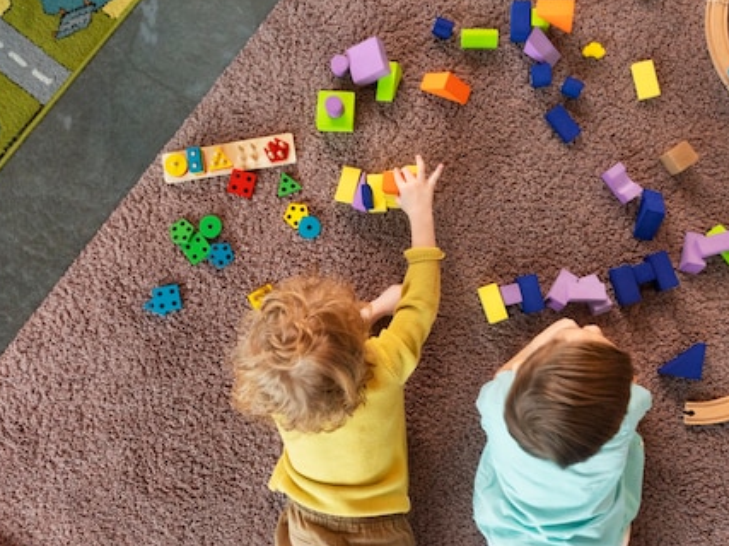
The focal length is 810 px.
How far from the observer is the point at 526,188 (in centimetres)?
115

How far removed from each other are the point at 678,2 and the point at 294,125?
58 cm

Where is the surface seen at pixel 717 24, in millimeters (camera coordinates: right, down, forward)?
(503, -353, 1133)

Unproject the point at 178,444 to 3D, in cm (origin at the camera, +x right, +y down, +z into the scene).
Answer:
(-27, 25, 119)

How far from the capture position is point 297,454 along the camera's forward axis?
1.03m

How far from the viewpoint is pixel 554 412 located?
0.85 meters

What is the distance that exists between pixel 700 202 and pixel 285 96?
0.62 metres

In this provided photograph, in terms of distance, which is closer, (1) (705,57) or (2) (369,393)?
(2) (369,393)

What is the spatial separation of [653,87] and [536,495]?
588 millimetres

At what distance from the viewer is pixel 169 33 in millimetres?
1202

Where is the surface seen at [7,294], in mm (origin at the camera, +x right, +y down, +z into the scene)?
(-526, 31, 1205)

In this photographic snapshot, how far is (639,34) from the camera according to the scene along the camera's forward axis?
45.3 inches

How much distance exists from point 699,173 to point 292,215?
58cm

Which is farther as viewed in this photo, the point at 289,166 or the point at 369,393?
the point at 289,166

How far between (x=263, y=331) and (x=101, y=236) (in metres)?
0.43

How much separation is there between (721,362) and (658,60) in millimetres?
439

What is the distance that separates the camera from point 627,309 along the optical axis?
1144mm

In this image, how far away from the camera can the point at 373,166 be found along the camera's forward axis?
1.17 metres

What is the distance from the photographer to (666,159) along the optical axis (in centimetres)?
112

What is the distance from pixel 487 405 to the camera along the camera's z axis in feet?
3.35

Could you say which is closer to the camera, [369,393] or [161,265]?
[369,393]
